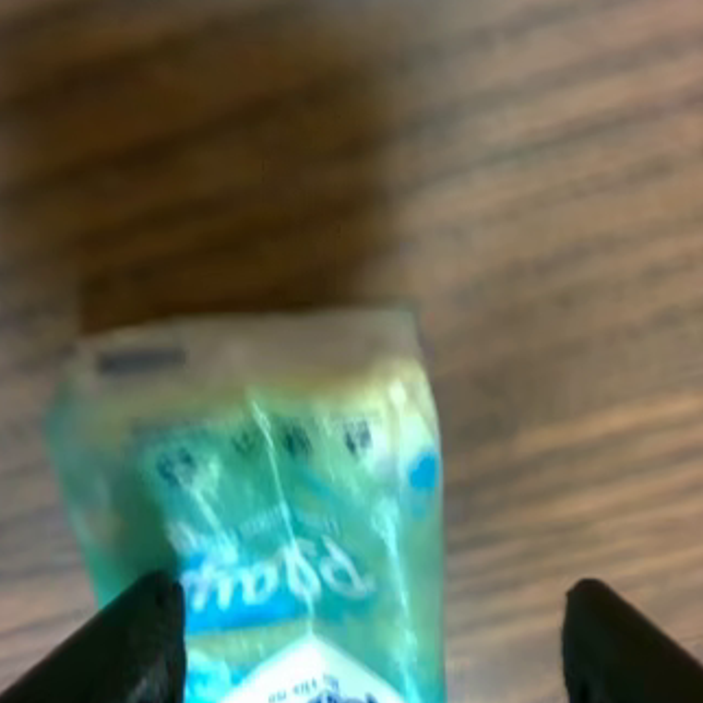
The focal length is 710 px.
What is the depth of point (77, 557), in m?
0.123
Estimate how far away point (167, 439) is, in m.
0.084
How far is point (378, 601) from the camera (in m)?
0.093
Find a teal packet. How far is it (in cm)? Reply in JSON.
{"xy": [241, 429], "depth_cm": 8.4}
